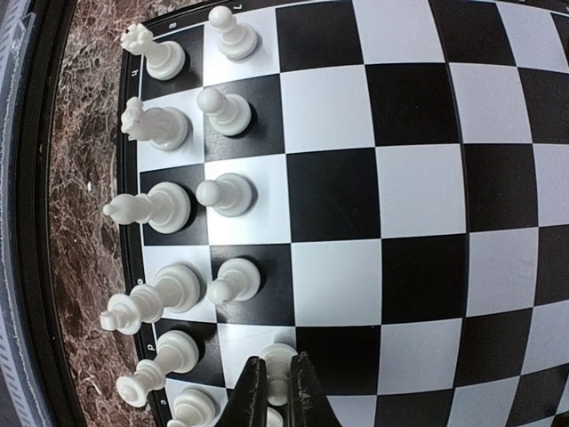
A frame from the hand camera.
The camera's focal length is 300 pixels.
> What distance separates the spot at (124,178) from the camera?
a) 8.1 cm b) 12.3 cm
b)
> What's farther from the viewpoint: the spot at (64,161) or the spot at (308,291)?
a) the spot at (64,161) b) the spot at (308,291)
a)
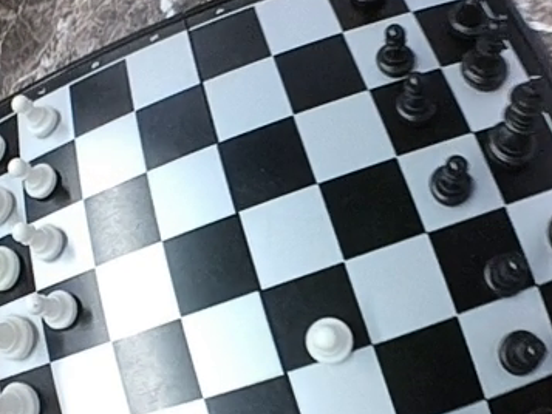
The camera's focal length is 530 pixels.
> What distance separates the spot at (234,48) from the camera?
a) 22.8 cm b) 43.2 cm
a)
